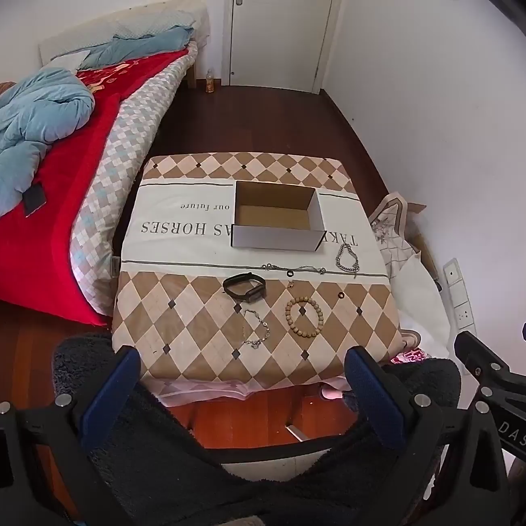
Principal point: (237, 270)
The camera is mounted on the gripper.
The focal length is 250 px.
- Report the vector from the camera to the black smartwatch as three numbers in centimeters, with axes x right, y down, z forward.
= (3.0, 2.8, 42.7)
